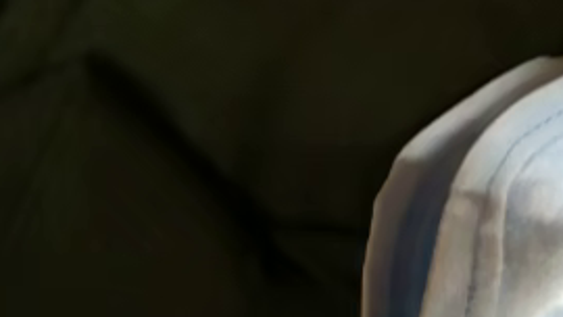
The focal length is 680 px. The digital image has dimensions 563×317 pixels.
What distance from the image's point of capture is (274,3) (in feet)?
0.56

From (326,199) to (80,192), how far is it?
0.06 m

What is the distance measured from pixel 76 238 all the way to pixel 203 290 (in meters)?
0.03

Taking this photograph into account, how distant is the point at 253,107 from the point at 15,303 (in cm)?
8.0

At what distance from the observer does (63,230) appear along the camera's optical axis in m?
0.18

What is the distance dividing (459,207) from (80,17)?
4.03 inches

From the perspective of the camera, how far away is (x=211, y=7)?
171 mm

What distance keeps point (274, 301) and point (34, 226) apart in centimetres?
6.3

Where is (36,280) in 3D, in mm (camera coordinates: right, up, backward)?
(-62, -32, -181)

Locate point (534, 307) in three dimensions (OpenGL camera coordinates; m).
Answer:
(0.063, -0.037, -0.160)

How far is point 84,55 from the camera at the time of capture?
174 mm

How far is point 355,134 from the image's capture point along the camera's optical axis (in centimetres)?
17.8

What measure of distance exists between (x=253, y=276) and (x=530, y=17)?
0.322ft

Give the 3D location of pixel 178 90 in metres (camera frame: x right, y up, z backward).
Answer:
(-0.024, 0.016, -0.174)

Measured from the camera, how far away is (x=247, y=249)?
0.18m

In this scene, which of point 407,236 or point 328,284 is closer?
point 407,236

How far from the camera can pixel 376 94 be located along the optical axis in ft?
0.58

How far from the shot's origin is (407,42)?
0.17 m

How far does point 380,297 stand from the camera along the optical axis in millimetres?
161
